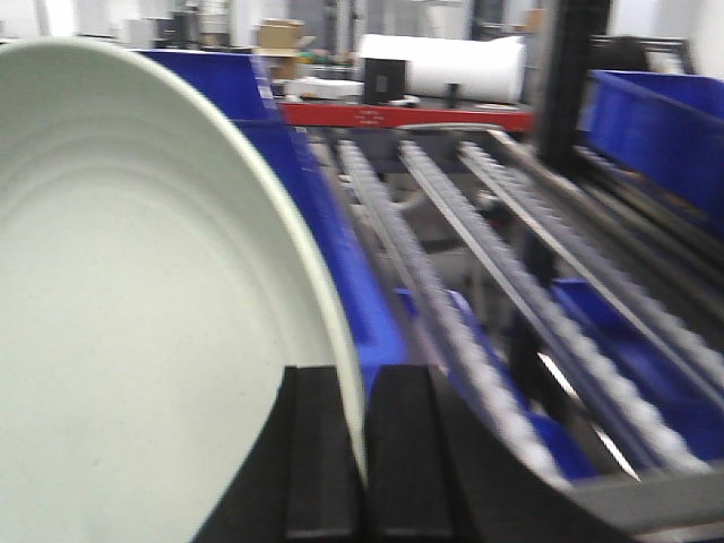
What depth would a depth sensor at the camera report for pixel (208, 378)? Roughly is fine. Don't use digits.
six inches

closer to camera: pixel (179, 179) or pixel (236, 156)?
pixel (236, 156)

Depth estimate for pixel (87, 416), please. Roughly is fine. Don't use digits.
seven inches

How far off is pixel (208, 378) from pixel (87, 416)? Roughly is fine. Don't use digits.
two inches

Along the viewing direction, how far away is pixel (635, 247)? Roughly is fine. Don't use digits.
thirty-five inches

